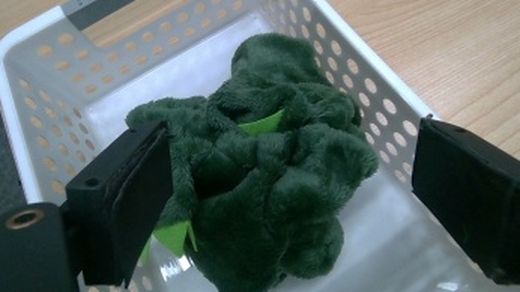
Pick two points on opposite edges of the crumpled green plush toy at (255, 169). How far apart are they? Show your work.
True size ~ 10.6 cm
Opposite edges: (210, 95), (321, 276)
Apparent size = sqrt((321 - 210)**2 + (276 - 95)**2) = 212 px
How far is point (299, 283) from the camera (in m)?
0.187
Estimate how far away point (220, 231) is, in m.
0.136
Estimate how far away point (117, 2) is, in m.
0.199
